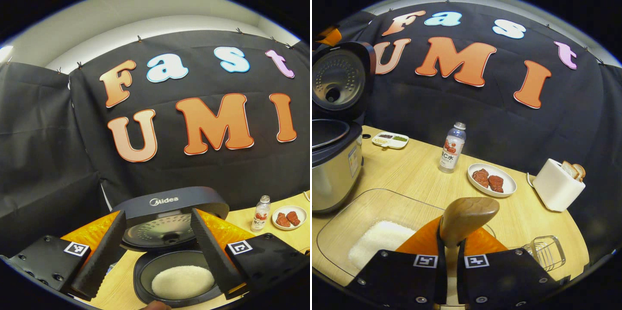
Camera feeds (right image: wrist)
Prompt: which one is more distant the wooden spoon located at x=468, y=217 or the surface at x=436, y=184
Response: The surface at x=436, y=184

Prompt: The bottle located at x=452, y=148 and the small divided dish located at x=390, y=139: how much farther off is the second one? No need to be exact.
Response: 114 millimeters

Prompt: Please tell me the depth of the surface at x=496, y=141 as seen from the camera. No need to be exact.
Response: 744 millimeters

Prompt: Guess how far the surface at x=375, y=148 is from the lens. No need to be exact.
Response: 494 millimeters

Prompt: At what distance from the camera does the surface at x=553, y=121 appear? No need to be exact.
Response: 672 millimeters

Prompt: The surface at x=482, y=137 or the surface at x=455, y=181: which one is farther away from the camera?
Response: The surface at x=482, y=137

Prompt: Tell me the distance from the viewpoint to the surface at x=401, y=140. No need to be exact.
Response: 600 millimeters

